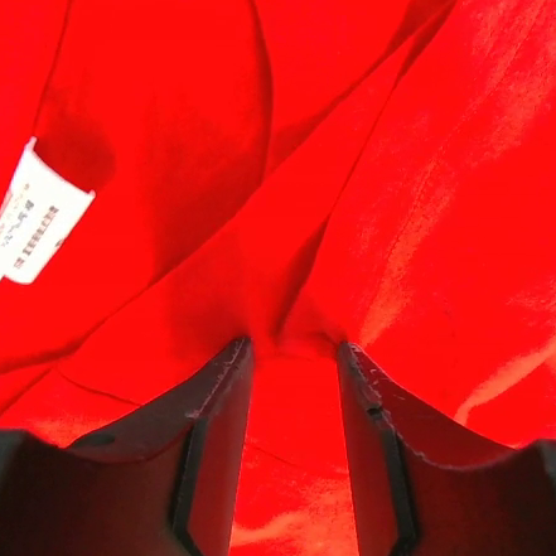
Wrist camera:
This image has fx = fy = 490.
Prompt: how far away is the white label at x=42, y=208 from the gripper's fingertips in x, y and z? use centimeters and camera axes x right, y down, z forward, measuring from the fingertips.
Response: (-5.3, -3.7, -4.4)

